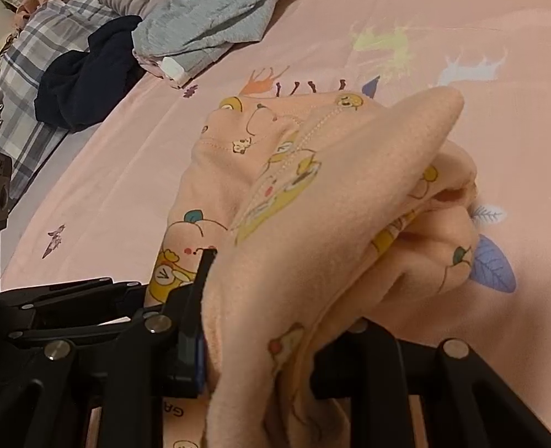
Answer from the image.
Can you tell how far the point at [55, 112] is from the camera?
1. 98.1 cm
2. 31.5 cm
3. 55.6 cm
3.
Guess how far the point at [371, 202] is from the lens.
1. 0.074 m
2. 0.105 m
1.
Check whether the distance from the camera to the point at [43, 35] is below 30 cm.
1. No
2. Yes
1.
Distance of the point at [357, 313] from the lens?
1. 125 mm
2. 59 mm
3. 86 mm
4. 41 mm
3.
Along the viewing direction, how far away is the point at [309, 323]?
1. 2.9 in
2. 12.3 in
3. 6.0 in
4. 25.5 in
1.
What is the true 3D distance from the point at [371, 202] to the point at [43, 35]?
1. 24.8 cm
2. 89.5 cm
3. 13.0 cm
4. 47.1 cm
2.
